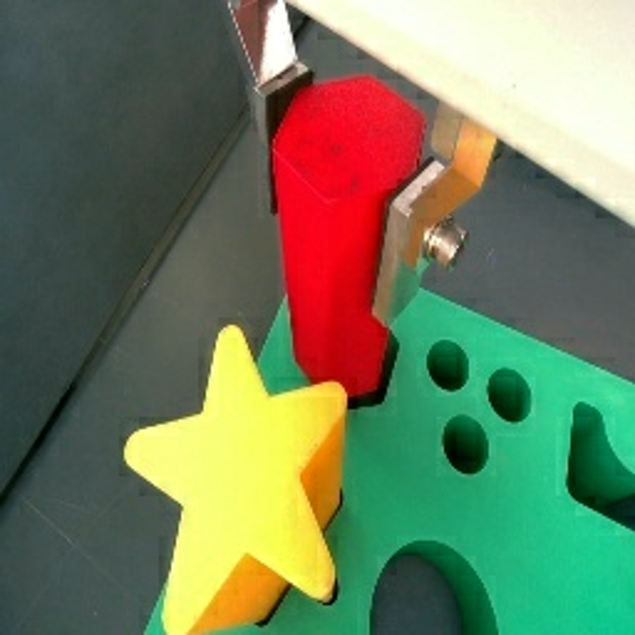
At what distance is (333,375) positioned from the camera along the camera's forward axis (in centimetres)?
16.8

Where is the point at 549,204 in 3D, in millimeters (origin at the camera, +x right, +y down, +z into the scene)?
(187, -68, 301)

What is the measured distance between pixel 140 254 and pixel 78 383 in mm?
81

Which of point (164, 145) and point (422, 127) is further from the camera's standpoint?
point (164, 145)

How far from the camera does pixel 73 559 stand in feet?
0.734

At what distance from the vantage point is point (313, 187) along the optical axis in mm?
113

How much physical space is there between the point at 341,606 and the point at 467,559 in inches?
2.27

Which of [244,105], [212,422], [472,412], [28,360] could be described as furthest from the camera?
[244,105]

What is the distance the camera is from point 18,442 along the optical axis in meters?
0.240

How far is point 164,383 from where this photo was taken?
0.860 feet

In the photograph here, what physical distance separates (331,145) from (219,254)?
0.637 ft

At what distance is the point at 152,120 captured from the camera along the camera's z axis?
11.69 inches

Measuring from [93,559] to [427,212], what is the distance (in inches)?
9.21

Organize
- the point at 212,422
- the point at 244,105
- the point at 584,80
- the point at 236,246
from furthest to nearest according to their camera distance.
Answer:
the point at 244,105
the point at 236,246
the point at 212,422
the point at 584,80

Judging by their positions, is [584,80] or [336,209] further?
[336,209]

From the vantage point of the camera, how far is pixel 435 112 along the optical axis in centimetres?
34.4

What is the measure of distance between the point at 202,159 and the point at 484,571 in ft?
0.957

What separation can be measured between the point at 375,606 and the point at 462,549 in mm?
59

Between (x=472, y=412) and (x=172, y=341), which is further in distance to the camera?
(x=172, y=341)

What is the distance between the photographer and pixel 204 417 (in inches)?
3.73

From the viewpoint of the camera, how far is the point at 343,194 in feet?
0.363

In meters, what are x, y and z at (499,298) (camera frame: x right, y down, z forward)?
(0.134, -0.011, 0.272)

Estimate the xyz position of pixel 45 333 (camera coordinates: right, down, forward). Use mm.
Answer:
(-172, 7, 250)
